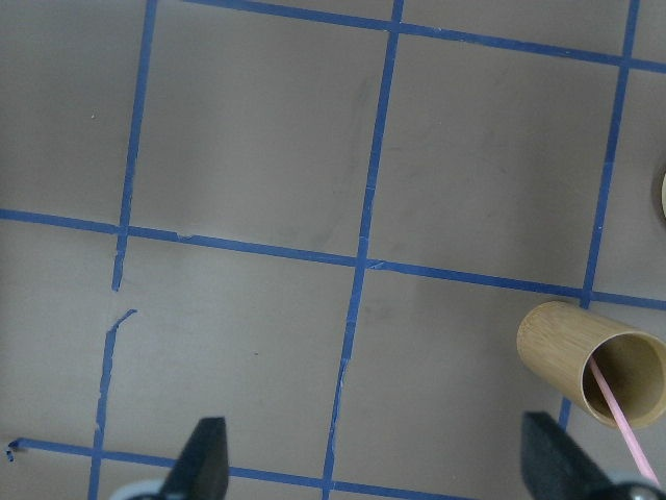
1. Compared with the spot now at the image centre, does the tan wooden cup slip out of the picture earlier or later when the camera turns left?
earlier
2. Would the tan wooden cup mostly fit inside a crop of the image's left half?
no
